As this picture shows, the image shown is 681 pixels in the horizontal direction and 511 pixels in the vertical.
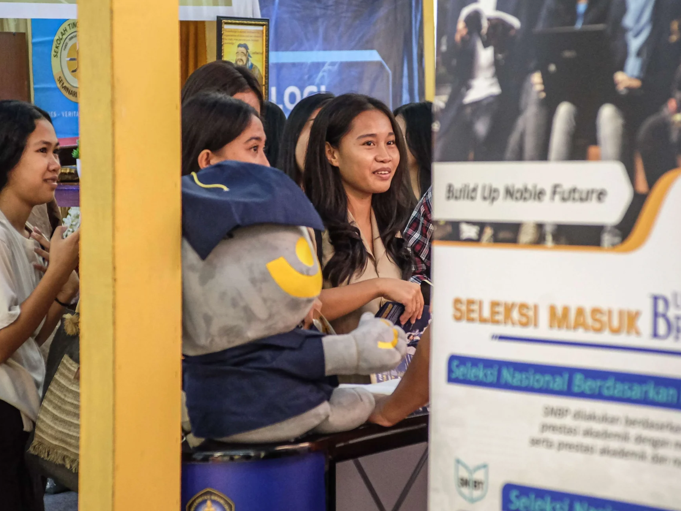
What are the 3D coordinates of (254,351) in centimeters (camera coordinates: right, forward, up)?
(-20, 205, -22)

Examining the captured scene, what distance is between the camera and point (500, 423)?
1.45 meters

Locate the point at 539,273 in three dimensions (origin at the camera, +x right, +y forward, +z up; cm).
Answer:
(31, 140, -3)

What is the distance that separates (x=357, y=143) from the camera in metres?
3.07

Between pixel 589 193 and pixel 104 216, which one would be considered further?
pixel 104 216

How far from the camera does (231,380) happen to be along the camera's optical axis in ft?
6.70

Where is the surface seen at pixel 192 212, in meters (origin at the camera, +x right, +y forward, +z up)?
(-0.33, 1.97, 0.09)

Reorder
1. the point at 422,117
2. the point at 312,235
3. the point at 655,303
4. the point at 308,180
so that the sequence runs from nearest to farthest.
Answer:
the point at 655,303, the point at 312,235, the point at 308,180, the point at 422,117

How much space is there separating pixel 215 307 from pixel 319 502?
504 millimetres

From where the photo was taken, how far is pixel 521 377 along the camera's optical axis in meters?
1.42

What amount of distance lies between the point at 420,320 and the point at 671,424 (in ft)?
5.87

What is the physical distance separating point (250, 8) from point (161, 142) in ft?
10.3

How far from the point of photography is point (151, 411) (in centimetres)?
190

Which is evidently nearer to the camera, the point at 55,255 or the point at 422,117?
the point at 55,255

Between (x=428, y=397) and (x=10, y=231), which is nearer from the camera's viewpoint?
(x=428, y=397)

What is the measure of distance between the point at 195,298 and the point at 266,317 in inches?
6.6

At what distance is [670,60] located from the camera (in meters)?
1.28

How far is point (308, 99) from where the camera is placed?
153 inches

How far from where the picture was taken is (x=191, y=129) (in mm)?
2552

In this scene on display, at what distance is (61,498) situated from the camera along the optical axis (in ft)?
15.8

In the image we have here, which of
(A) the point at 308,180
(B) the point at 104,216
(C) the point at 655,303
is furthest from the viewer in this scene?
(A) the point at 308,180

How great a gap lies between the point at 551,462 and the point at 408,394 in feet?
2.33

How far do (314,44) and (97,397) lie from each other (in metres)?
4.18
